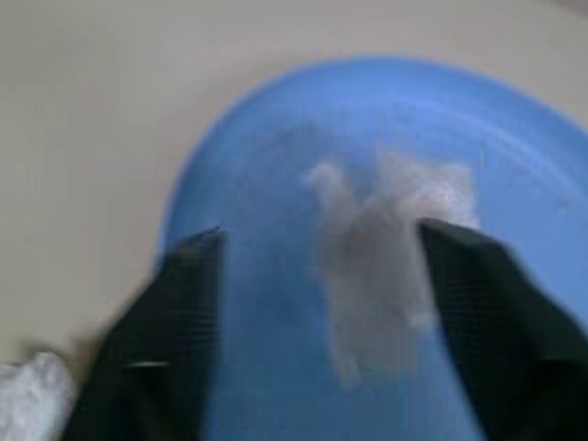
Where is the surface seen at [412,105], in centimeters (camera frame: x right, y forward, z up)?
(6.0, 20.6, 5.8)

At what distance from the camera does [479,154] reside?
205mm

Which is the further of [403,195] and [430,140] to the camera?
[430,140]

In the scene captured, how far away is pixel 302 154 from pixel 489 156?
0.321 ft

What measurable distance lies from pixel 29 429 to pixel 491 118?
23.1cm

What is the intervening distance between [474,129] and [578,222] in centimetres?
6.4

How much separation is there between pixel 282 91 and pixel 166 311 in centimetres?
14.0

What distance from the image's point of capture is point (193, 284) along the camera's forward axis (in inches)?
2.87

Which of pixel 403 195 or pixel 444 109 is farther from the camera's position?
pixel 444 109

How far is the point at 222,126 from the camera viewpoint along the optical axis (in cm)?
17.6

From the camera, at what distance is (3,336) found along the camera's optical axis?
136mm

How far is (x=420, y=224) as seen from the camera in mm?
109

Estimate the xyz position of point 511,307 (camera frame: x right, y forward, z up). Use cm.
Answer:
(3.6, 6.8, -1.4)

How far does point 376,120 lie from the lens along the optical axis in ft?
0.651

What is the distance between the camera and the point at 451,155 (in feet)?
0.661

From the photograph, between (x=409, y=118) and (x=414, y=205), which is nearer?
(x=414, y=205)

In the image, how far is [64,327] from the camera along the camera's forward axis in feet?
0.463
